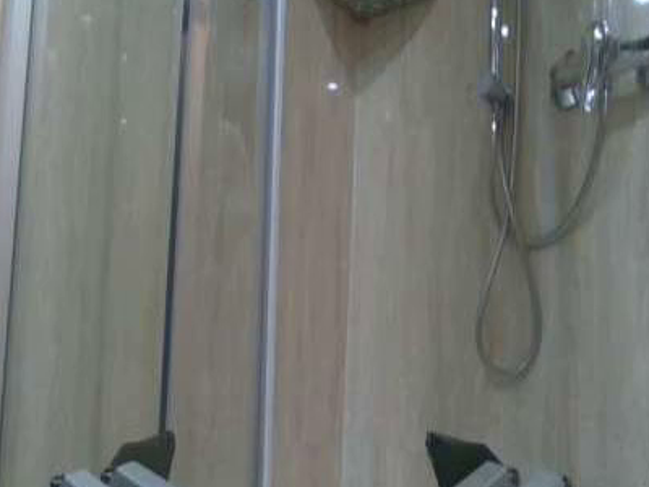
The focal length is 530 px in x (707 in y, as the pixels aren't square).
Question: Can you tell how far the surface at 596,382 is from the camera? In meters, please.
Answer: 0.979 meters

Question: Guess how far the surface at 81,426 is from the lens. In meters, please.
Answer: 0.512 meters

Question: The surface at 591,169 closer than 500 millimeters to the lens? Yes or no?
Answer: no

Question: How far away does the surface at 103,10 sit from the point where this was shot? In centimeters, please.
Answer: 59.5 centimeters

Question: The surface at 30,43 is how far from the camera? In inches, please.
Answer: 26.4 inches

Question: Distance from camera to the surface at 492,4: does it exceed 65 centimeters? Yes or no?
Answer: yes

